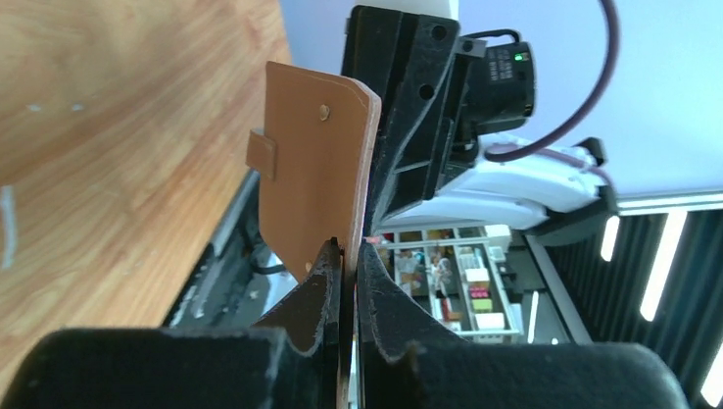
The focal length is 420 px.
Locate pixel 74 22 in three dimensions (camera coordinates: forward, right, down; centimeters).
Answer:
(21.1, -14.7, -9.3)

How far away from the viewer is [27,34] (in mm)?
183

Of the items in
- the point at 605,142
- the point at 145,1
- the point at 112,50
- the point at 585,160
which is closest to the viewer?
the point at 112,50

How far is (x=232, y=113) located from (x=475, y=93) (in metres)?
0.235

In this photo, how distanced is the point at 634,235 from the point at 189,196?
426.5 centimetres

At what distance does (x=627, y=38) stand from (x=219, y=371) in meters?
0.811

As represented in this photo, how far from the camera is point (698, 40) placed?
0.659 meters

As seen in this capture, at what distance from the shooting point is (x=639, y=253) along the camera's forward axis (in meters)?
3.691

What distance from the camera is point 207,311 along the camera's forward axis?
12.99 inches

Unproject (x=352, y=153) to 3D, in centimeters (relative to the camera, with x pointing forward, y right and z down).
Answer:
(13.0, -0.3, -1.6)

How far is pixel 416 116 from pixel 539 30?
57.4 centimetres

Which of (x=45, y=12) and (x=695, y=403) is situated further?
(x=695, y=403)

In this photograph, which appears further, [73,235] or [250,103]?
[250,103]

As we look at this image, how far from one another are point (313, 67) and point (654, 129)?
605mm

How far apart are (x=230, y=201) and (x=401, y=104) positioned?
0.241m

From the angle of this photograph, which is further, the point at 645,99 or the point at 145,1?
the point at 645,99

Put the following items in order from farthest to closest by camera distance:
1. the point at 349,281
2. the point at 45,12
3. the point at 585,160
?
the point at 585,160 > the point at 45,12 > the point at 349,281

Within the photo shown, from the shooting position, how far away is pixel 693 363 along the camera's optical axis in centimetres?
312.3

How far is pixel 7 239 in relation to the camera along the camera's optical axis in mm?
167

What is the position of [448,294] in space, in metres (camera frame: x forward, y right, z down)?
(4.998, 1.012, 1.057)

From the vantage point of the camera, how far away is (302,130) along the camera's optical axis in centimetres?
15.3

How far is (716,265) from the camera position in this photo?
9.104 ft

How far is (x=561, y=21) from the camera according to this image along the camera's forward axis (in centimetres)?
65.8
